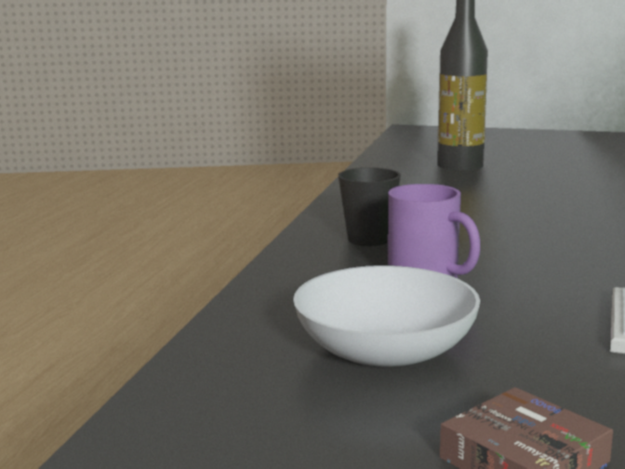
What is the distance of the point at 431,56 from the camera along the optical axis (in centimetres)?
175.2

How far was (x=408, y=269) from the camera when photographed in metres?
0.840

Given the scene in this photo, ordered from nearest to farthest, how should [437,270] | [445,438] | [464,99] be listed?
1. [445,438]
2. [437,270]
3. [464,99]

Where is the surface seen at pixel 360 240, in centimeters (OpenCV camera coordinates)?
(5.7, 0.7, 105.9)

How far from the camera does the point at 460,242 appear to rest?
1067mm

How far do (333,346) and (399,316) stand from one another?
0.124 metres

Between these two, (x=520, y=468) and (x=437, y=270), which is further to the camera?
(x=437, y=270)

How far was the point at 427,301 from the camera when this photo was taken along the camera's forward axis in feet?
2.713

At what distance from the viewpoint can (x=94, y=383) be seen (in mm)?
2210

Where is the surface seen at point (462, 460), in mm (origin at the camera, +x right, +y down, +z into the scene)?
(101, 152, 595)

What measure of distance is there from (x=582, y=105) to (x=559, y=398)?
1.129m

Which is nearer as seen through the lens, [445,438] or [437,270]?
[445,438]

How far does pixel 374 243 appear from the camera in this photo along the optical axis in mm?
1058

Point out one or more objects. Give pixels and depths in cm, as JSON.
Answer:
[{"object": "mug", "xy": [429, 229], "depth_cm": 89.4}, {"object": "cup", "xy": [367, 204], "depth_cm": 103.6}, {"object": "box", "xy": [524, 436], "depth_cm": 58.4}, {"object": "bowl", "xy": [386, 312], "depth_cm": 83.4}]

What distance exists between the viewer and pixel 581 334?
0.805 meters

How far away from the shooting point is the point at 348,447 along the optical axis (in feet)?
2.064

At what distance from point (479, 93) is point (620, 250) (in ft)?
1.459

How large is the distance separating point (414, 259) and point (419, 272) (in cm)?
7.2
